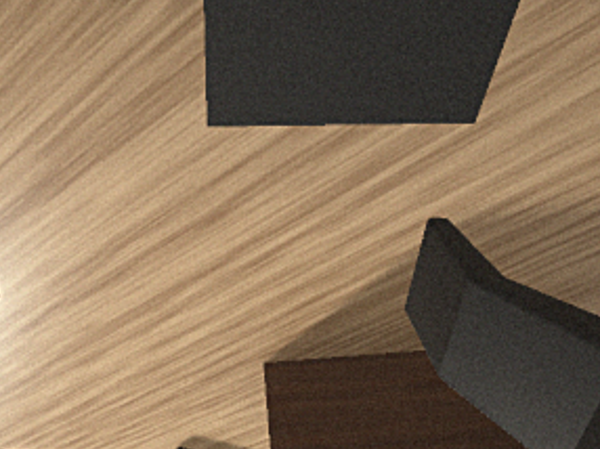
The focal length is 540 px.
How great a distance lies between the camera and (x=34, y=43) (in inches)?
3.89

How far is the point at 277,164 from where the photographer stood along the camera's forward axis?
0.127 meters

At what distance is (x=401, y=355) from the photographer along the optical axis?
18.4cm

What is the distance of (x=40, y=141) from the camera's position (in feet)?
0.372

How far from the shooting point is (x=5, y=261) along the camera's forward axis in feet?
0.448

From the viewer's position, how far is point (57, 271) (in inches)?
5.58

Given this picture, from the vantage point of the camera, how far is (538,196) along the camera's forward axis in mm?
144

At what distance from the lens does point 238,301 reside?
15.9 centimetres
